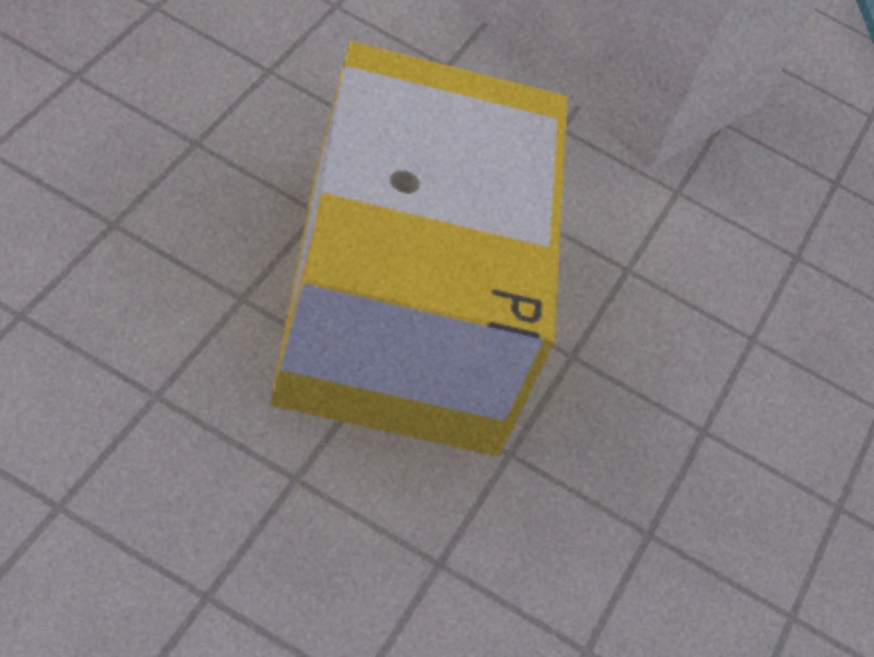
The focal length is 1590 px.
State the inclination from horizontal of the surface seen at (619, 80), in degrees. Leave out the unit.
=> 90
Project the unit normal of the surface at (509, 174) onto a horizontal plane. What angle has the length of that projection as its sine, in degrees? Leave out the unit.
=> 0
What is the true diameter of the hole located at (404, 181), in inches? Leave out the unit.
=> 0.2
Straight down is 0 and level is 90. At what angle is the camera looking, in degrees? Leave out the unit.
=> 43
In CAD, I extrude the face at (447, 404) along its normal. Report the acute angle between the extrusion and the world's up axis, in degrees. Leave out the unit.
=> 90
